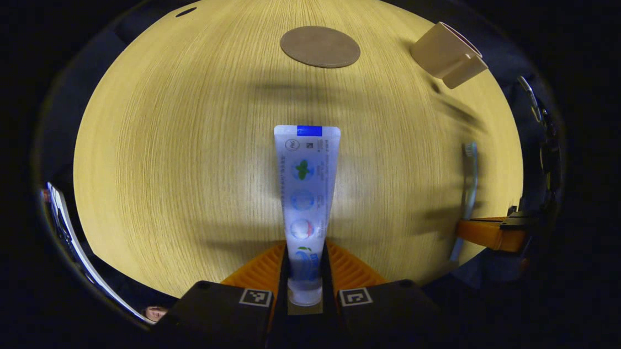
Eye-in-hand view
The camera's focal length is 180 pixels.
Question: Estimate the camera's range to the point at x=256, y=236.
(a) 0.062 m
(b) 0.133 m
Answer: (b)

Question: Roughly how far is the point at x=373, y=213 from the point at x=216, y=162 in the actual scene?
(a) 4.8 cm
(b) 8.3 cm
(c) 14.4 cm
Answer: (c)

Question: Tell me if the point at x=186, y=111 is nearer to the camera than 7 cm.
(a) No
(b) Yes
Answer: (a)

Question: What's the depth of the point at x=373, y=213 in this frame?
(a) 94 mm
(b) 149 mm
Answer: (b)

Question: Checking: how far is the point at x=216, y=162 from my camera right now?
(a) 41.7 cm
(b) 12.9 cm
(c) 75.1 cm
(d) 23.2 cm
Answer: (b)

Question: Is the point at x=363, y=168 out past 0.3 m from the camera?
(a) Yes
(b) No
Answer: (b)

